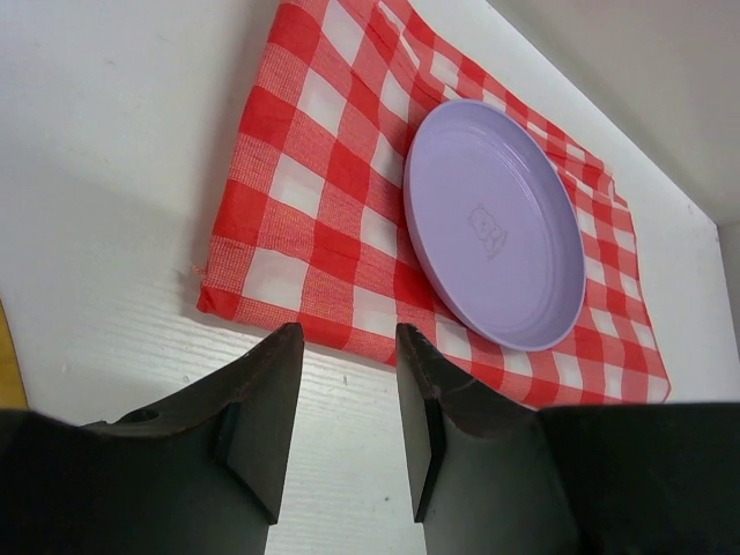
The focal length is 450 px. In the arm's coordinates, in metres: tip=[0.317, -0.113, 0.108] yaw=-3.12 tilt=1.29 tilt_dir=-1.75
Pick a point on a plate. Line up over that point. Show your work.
Plate: at (494, 231)
Going straight down, the gripper lands at: (245, 371)
Offset right in the image: about 0.190 m
Offset up in the image: about 0.124 m
Image right, in the arm's axes = (cos(yaw), sin(yaw)) = (cos(-3.12), sin(-3.12)) = (-1.000, -0.022)
Image up, in the arm's axes = (-sin(yaw), cos(yaw)) = (0.022, -1.000)
Move = offset right * image right + offset up * image up = 0.190 * (-1.000, -0.022) + 0.124 * (0.022, -1.000) = (-0.187, -0.128) m
Target = tip + move = (0.317, -0.113) + (-0.187, -0.128) = (0.130, -0.241) m
Length of the move = sqrt((-0.187)^2 + (-0.128)^2) = 0.227 m
Already lined up (within 0.02 m)? 0.227 >= 0.02, so no
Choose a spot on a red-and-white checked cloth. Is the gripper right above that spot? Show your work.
Red-and-white checked cloth: at (312, 245)
Going straight down, the gripper lands at: (245, 371)
Offset right in the image: about 0.022 m
Offset up in the image: about 0.067 m
Image right, in the arm's axes = (cos(yaw), sin(yaw)) = (cos(-3.12), sin(-3.12)) = (-1.000, -0.022)
Image up, in the arm's axes = (-sin(yaw), cos(yaw)) = (0.022, -1.000)
Move = offset right * image right + offset up * image up = 0.022 * (-1.000, -0.022) + 0.067 * (0.022, -1.000) = (-0.021, -0.067) m
Target = tip + move = (0.317, -0.113) + (-0.021, -0.067) = (0.296, -0.180) m
Length of the move = sqrt((-0.021)^2 + (-0.067)^2) = 0.070 m
Lined up (within 0.02 m)? 0.070 >= 0.02, so no
